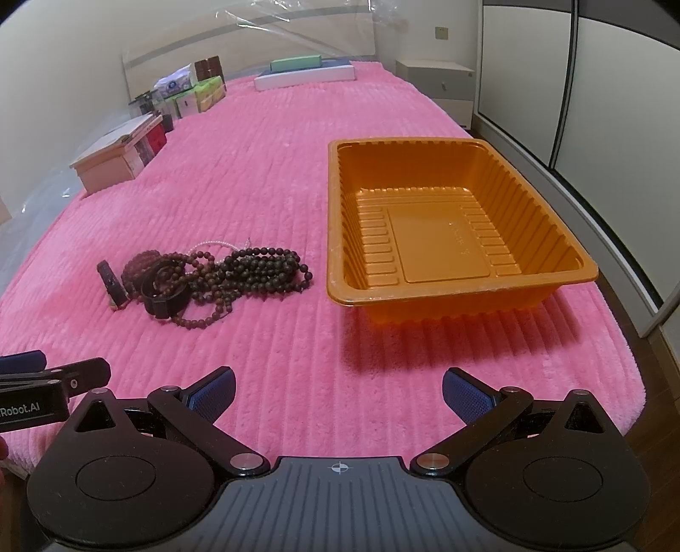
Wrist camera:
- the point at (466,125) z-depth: 155.4 cm
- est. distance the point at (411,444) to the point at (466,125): 187.4 cm
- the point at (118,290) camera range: 29.2 cm
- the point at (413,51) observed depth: 148.8 cm
